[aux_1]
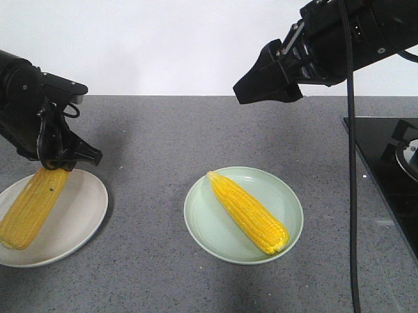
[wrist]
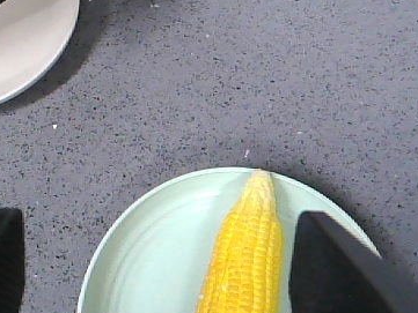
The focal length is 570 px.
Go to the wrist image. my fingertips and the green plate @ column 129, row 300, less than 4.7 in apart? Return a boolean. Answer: False
